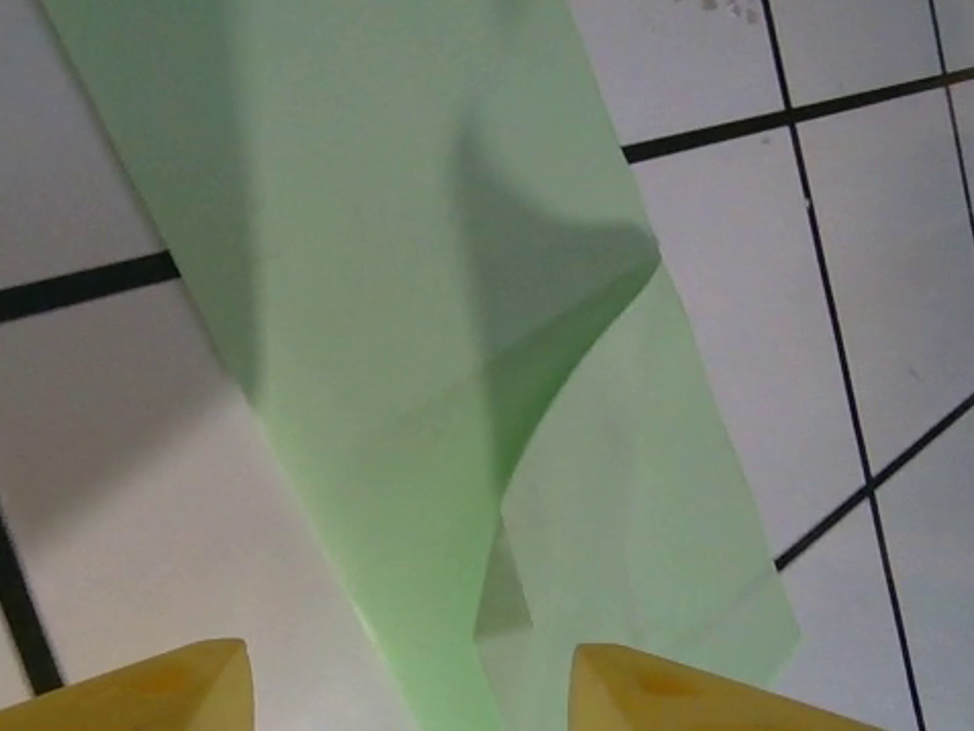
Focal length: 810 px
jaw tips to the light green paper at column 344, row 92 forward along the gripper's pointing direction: 0.065 m.
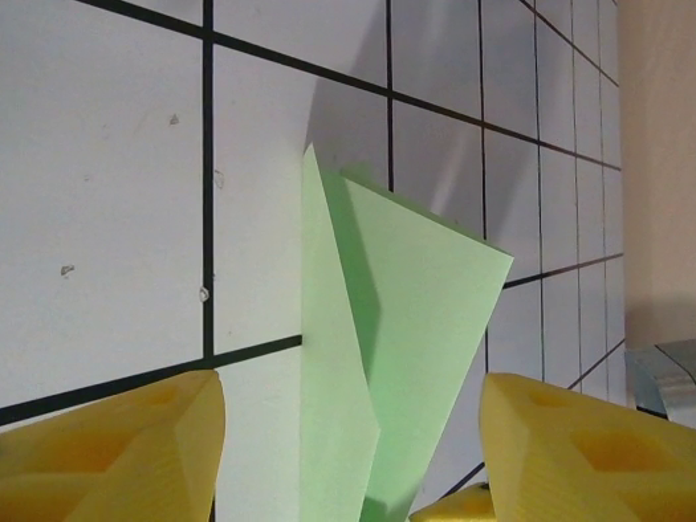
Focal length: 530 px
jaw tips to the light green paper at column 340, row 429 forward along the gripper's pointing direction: 0.046 m.
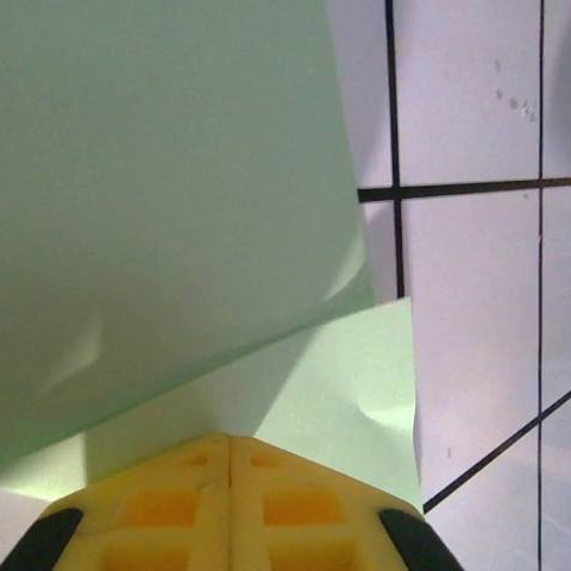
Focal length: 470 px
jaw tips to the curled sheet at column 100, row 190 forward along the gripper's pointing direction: 0.011 m.
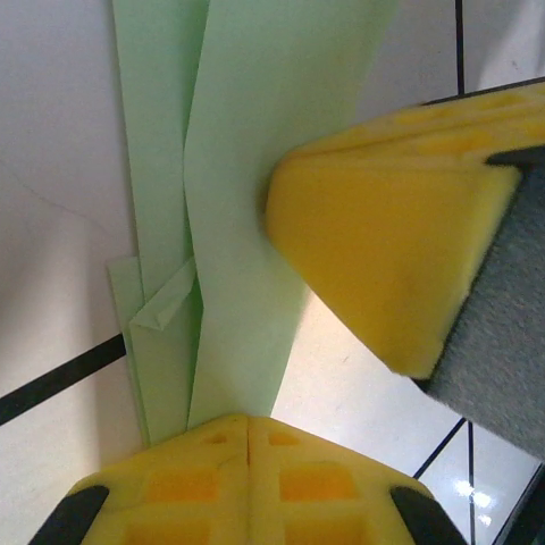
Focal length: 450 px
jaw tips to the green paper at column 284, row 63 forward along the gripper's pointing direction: 0.026 m.
